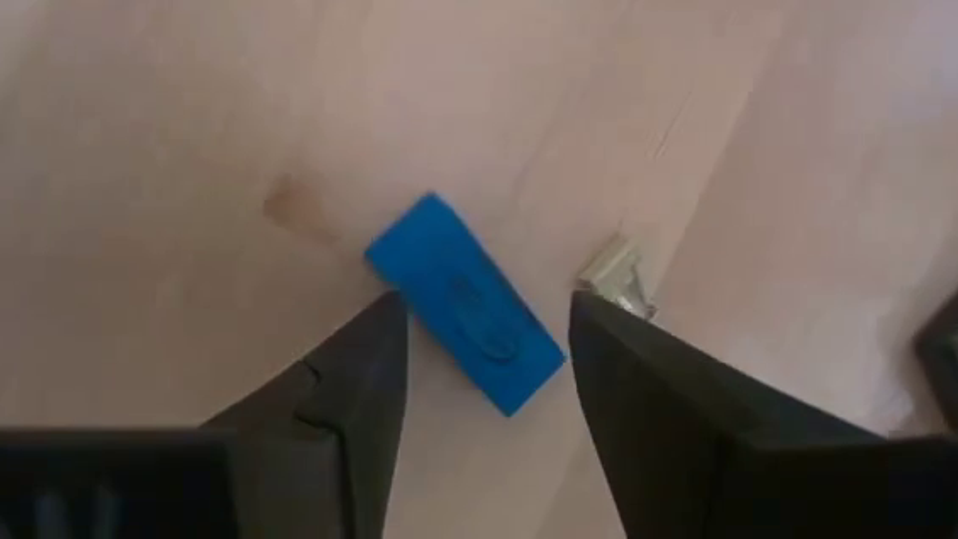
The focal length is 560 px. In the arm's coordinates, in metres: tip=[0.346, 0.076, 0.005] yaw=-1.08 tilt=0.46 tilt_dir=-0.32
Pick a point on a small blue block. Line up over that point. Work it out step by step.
Small blue block: pixel (429, 256)
Spot straight below the gripper: (456, 316)
Offset right in the image ≈ -0.006 m
Offset up in the image ≈ 0.014 m
Image right, in the arm's axes = (cos(yaw), sin(yaw)) = (cos(-1.08), sin(-1.08)) = (0.471, -0.882)
Image up, in the arm's axes = (-sin(yaw), cos(yaw)) = (0.882, 0.471)
Move = offset right × image right + offset up × image up = -0.006 × (0.471, -0.882) + 0.014 × (0.882, 0.471) = (0.010, 0.012) m
New position = tip + move = (0.346, 0.076) + (0.010, 0.012) = (0.356, 0.088) m
Length of the move = √(0.010² + 0.012²) = 0.016 m
Lined up to begin with (within 0.02 m)? 0.016 < 0.02, so yes
